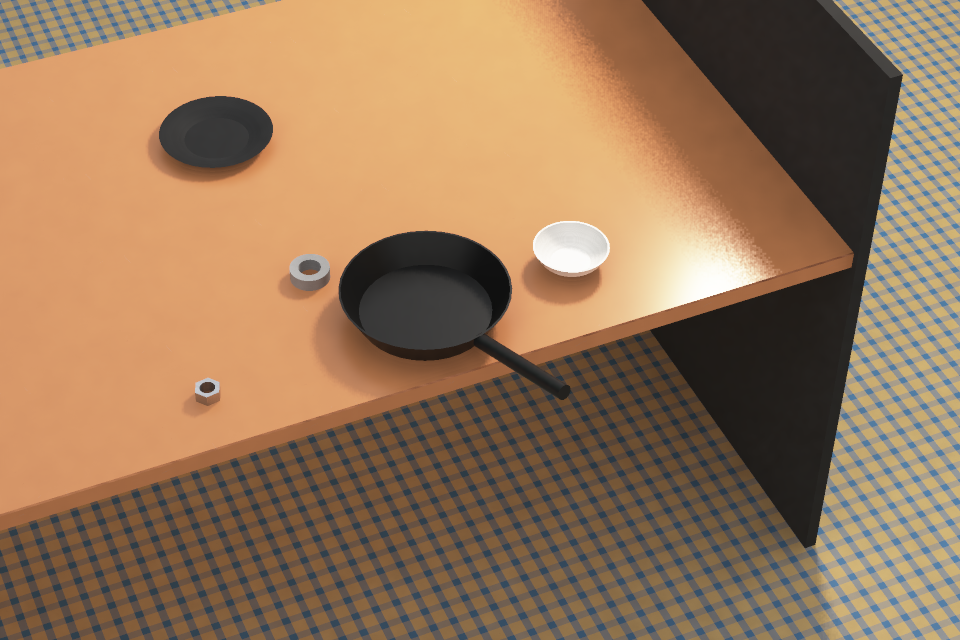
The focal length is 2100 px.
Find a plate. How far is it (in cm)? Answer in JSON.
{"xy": [216, 131], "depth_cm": 320.2}
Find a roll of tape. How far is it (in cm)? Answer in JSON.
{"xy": [309, 264], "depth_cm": 298.0}
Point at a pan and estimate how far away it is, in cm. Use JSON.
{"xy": [434, 300], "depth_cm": 293.8}
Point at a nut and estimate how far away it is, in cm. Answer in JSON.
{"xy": [207, 386], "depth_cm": 280.8}
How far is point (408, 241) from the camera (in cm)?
297.9
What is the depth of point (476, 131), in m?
3.214
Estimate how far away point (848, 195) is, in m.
2.990
